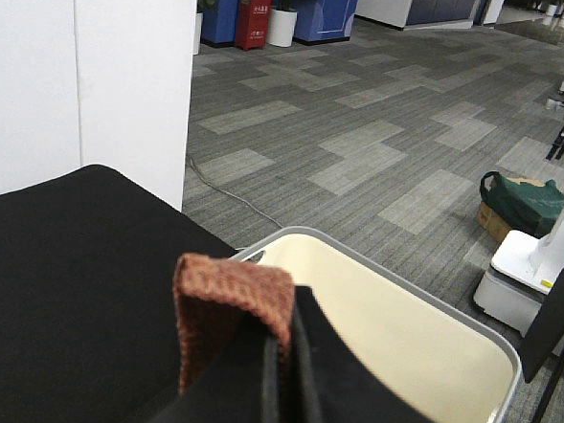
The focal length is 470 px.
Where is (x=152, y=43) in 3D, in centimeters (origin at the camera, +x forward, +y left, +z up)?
(120.8, 33.2, 43.2)

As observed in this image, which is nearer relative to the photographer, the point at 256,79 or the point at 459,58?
the point at 256,79

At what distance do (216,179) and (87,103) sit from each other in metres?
1.47

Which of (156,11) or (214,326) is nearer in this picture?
(214,326)

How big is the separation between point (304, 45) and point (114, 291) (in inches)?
200.09

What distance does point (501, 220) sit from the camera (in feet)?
8.05

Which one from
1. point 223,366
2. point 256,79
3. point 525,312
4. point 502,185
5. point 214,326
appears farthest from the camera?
point 256,79

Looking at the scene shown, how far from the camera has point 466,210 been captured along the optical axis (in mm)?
2720

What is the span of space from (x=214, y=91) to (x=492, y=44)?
4.95 meters

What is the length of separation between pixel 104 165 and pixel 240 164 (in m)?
1.55

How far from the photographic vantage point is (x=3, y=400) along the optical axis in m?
0.64

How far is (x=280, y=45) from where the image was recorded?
5239mm

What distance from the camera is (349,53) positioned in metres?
5.38

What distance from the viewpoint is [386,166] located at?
3025 mm

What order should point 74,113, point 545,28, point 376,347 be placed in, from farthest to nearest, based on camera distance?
1. point 545,28
2. point 74,113
3. point 376,347

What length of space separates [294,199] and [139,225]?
156.4 centimetres

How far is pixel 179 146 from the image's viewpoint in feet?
4.81

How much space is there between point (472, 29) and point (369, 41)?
104.53 inches

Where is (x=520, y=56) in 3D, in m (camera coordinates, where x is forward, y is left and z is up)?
(6.368, -3.205, 2.082)

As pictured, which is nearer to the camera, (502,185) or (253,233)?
(253,233)

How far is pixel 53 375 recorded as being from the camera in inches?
26.82

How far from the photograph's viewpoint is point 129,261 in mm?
905

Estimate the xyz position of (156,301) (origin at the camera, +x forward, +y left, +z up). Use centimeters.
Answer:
(83.0, 21.8, -15.7)
